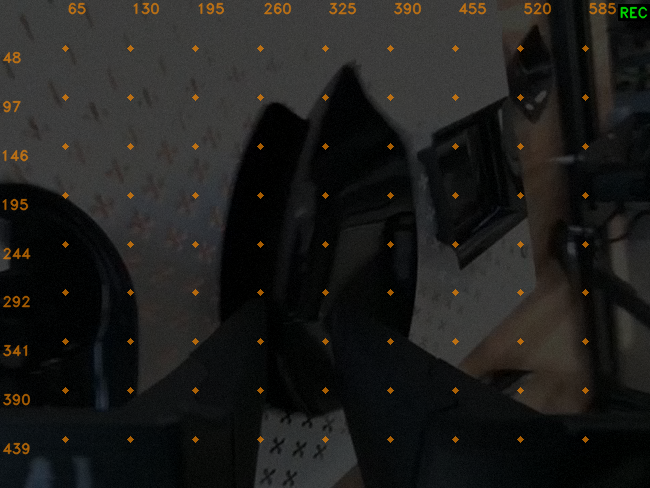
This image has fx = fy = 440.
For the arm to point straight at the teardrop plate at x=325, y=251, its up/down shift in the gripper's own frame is 0.8 centimetres up.
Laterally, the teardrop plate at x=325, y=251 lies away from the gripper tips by 0.8 centimetres to the right.
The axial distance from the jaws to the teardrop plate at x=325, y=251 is 3.0 centimetres.
